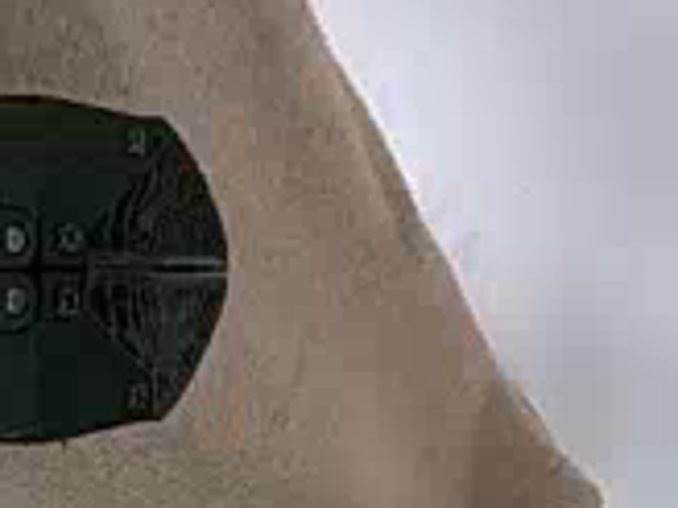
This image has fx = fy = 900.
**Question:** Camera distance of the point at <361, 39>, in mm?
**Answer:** 319 mm

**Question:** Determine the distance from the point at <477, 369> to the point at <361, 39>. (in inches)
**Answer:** 5.7 in

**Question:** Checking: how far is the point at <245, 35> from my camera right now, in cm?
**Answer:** 27.0 cm

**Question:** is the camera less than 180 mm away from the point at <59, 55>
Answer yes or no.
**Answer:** no

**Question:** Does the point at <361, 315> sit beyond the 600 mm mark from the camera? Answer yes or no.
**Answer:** no

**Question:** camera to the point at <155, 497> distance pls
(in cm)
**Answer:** 28.5 cm

